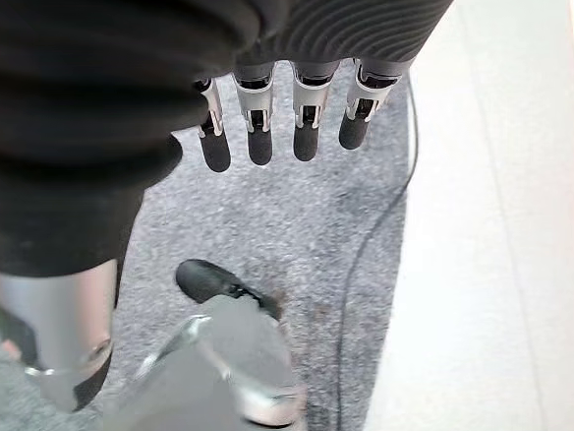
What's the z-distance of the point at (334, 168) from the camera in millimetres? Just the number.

642

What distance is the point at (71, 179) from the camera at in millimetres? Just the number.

48

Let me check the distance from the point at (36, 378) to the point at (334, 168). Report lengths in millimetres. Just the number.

602

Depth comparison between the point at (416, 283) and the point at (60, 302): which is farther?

point at (416, 283)

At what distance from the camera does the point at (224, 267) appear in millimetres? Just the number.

563

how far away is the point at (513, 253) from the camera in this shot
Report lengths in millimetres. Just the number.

657

